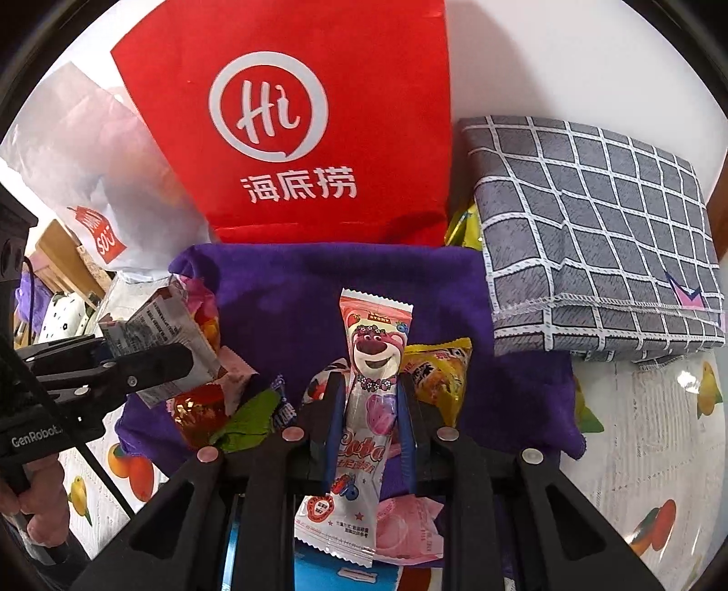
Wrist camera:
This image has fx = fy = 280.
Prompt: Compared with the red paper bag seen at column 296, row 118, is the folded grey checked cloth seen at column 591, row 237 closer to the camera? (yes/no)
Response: no

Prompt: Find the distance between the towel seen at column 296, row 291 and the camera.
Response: 24.2 cm

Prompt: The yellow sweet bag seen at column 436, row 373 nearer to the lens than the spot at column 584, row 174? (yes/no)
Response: yes

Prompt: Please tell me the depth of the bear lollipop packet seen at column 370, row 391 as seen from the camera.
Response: 10.8 cm

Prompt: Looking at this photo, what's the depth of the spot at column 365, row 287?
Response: 23.2 cm

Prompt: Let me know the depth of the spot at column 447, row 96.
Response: 11.8 cm

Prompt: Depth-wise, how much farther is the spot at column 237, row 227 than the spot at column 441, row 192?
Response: 6.2 cm

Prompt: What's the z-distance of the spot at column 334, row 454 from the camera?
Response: 7.8 cm

